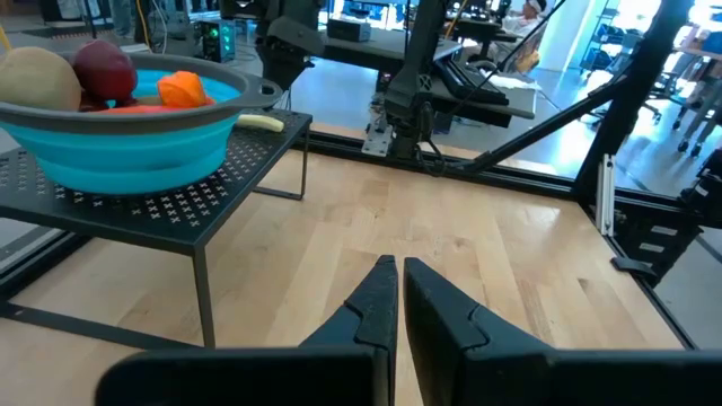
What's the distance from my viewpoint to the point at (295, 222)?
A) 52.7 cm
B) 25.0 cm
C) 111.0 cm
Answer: A) 52.7 cm
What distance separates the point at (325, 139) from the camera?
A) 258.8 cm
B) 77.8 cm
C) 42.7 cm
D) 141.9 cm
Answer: B) 77.8 cm
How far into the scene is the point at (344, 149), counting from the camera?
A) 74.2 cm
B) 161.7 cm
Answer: A) 74.2 cm
